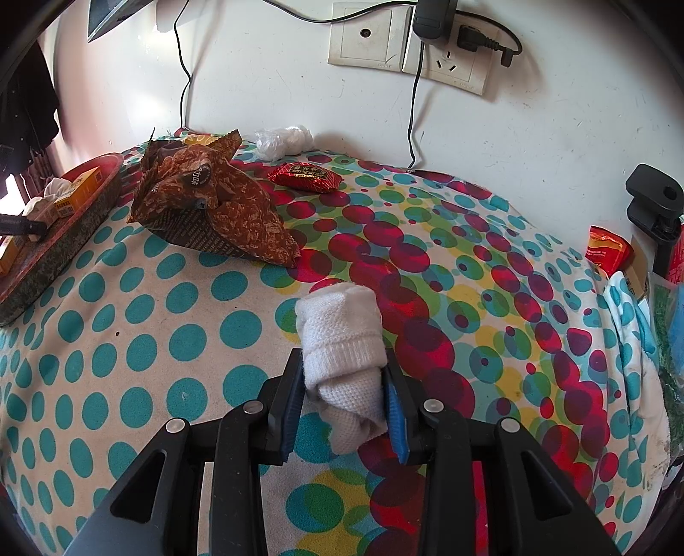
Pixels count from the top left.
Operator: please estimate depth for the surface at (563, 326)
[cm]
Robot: approximately 15.2 cm
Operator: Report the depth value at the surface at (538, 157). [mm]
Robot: approximately 193 mm
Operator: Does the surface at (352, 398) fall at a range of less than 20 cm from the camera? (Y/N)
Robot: Y
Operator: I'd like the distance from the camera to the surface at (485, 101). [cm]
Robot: approximately 18.2 cm
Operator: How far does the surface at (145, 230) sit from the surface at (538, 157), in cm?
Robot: approximately 38.5 cm
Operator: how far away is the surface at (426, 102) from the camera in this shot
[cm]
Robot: approximately 21.3 cm
